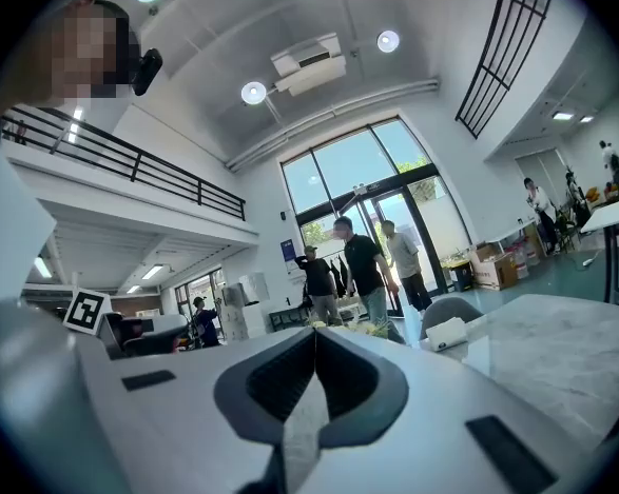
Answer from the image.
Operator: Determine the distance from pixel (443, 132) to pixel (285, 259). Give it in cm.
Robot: 486.3 centimetres
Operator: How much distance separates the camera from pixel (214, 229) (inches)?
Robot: 105.4 inches
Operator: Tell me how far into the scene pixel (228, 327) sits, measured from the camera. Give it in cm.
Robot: 332.8 centimetres
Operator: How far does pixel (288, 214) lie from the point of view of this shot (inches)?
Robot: 141.6 inches
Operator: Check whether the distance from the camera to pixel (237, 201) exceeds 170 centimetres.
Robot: yes
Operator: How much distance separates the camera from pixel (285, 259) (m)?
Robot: 3.475 metres
